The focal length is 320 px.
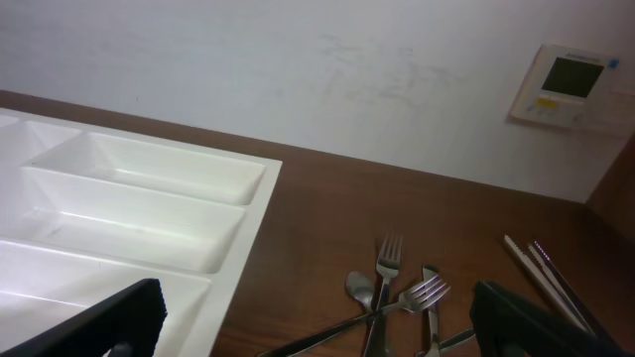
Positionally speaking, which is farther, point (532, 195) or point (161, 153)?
point (532, 195)

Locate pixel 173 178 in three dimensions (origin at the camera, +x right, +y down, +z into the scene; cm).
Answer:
(-19.3, 0.1, 43.9)

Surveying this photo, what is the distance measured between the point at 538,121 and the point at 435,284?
1.326 feet

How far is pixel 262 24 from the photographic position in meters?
0.53

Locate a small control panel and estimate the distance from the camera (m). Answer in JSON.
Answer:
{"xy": [565, 84], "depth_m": 0.539}

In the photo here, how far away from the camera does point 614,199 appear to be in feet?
1.91

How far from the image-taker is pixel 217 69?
22.48 inches

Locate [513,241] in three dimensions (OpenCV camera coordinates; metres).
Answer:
(0.284, 0.091, 0.457)

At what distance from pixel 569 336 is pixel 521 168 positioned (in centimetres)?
65.0

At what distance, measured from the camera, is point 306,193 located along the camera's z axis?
0.47 metres

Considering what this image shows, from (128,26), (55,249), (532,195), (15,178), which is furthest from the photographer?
(532,195)

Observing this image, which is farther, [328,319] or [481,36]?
[481,36]

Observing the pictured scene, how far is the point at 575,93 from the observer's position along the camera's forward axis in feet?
1.78

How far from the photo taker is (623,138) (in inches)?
22.53

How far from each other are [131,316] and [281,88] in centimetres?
53.5

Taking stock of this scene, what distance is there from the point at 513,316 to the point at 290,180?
431mm

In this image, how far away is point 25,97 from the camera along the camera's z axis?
0.60m

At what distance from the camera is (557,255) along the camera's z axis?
452 mm
